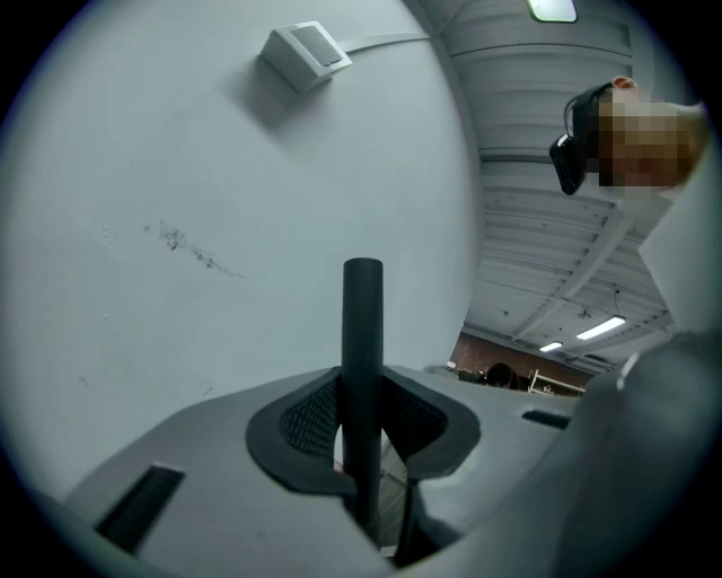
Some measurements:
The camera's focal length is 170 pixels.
(1) which of pixel <337, 169> and pixel <332, 374> does the camera see from farther away
Solution: pixel <337, 169>
(2) Pixel <341, 213> to pixel <273, 190>, how far?
Solution: roughly 10.6 cm
(3) Need the closer of pixel <273, 190> and pixel <289, 282> to the camera.
Solution: pixel <273, 190>
(4) camera to pixel <341, 213> distance pls
Solution: roughly 24.8 cm
